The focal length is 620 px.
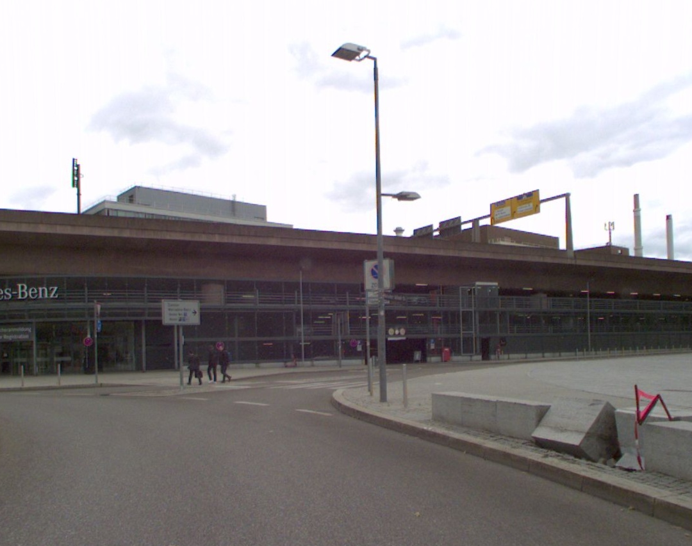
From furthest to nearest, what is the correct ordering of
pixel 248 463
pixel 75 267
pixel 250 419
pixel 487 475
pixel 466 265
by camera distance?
1. pixel 466 265
2. pixel 75 267
3. pixel 250 419
4. pixel 248 463
5. pixel 487 475

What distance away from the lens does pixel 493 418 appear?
9.66 metres

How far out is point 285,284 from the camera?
59.6m

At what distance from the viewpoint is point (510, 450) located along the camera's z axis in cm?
799

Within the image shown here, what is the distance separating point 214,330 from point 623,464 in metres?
43.0

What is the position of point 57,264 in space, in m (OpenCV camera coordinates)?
(-22.72, -0.68, 48.08)

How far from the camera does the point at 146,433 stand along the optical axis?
10.7 m

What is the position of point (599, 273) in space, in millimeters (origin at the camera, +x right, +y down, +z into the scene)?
(31668, 297, 80399)

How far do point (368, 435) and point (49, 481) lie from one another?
5.32 meters

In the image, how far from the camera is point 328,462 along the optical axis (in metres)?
7.96

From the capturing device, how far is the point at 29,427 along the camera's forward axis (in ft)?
38.0

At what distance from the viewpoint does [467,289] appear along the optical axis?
63.7 meters

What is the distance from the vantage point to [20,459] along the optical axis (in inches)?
321

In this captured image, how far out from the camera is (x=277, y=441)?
9.72 metres

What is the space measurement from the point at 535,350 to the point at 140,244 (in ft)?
134

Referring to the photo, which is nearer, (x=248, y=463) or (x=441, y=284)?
(x=248, y=463)

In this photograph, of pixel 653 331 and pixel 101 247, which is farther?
pixel 653 331

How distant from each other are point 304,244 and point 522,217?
34.6m

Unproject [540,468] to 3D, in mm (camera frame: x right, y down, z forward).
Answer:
(2292, 2302, 7286)

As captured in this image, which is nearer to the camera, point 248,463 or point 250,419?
point 248,463

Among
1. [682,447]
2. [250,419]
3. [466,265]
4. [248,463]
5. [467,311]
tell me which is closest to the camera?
[682,447]

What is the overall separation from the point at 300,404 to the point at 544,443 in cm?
838

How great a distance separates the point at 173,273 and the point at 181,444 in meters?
44.8
